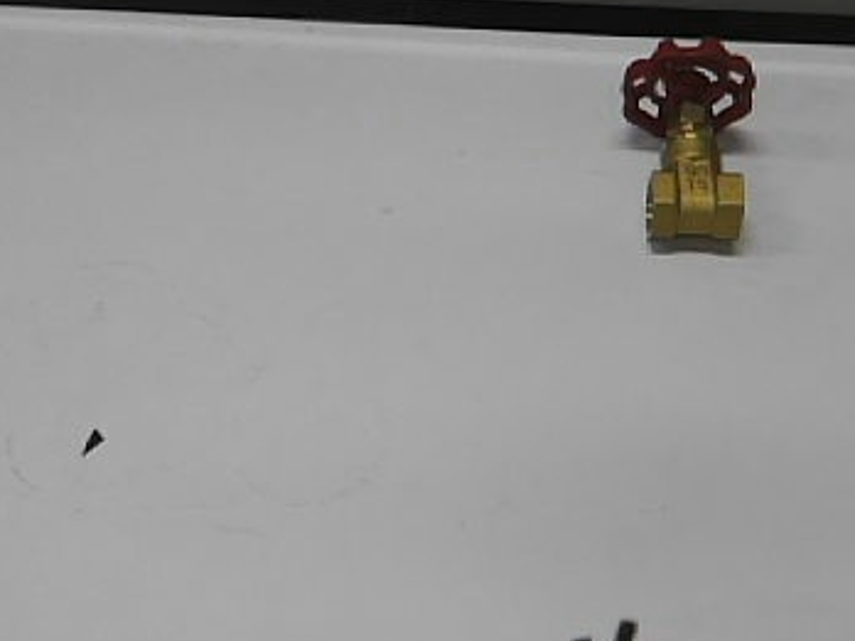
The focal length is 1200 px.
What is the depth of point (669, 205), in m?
0.44
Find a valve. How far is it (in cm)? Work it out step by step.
Position in the image: (684, 92)
Edge pixels: (682, 235), (689, 44)
Size in the image = √((689 - 682)² + (235 - 44)²) = 191 px
Real size ≈ 7.3 cm
Depth = focal length × real size / size in the image = 1200 × 7.3 / 191 = 45.9 cm
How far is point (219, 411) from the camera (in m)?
0.40
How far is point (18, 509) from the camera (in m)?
0.37
